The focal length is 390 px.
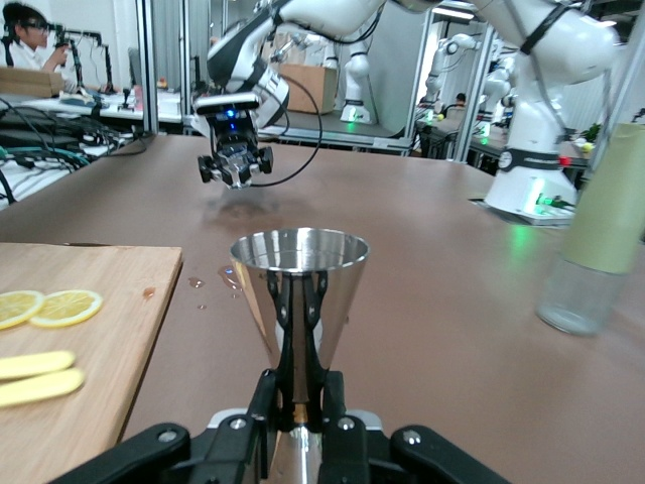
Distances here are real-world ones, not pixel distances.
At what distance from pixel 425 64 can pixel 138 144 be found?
1.603 m

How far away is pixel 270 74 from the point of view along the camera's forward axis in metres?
0.746

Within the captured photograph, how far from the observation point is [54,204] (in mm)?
658

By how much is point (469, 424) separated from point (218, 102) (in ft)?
1.897

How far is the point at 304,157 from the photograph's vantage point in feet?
4.288

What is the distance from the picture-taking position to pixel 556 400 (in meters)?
0.346

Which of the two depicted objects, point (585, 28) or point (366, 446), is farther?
point (585, 28)

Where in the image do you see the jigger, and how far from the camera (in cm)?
(299, 292), 12.2 cm

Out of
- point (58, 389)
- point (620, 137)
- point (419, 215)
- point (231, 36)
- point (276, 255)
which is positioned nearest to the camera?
point (276, 255)

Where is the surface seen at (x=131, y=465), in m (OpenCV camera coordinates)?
(-0.049, 0.055, 0.097)

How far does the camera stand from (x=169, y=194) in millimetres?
778

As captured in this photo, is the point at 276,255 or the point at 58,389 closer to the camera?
the point at 276,255

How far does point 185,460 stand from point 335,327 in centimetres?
5.9

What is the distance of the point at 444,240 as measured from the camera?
704mm

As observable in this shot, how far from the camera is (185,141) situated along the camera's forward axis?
1.339 meters

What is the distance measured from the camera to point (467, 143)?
158.8 cm

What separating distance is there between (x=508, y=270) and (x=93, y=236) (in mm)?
625

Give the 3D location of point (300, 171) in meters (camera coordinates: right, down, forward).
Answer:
(-0.071, -0.209, 1.102)
